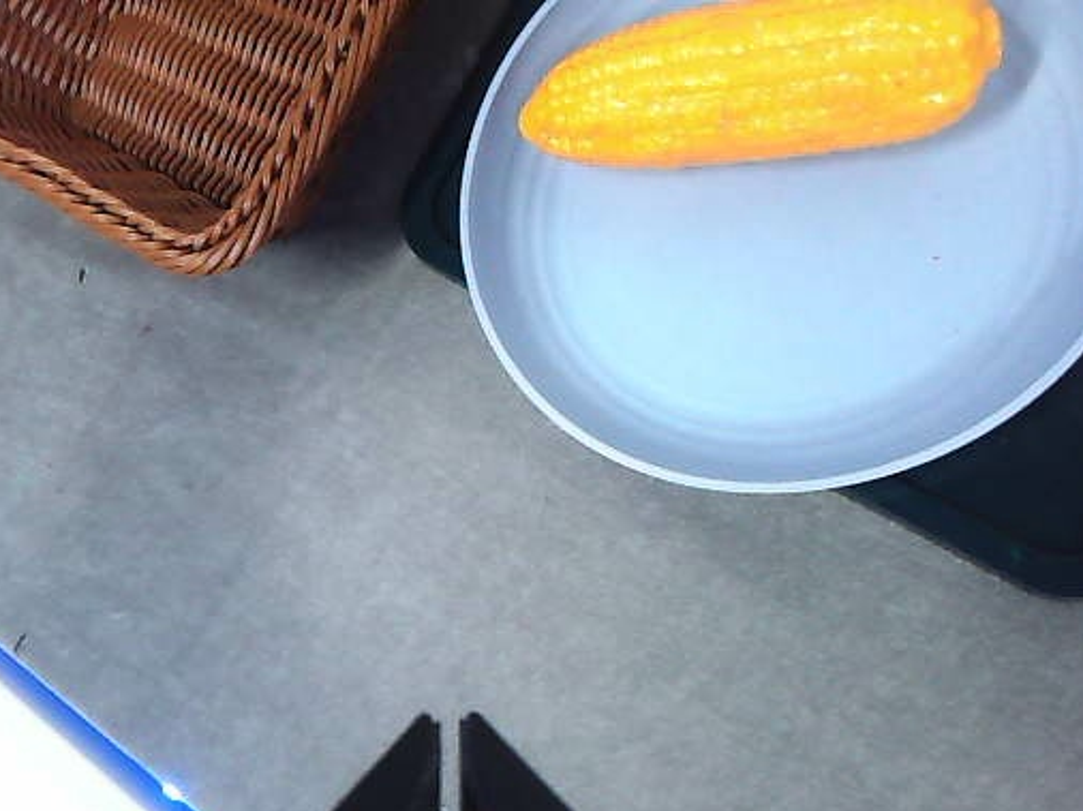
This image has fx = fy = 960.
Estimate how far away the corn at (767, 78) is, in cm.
27.6
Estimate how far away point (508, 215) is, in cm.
33.2
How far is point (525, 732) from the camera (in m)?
0.324
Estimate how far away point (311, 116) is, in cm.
31.5
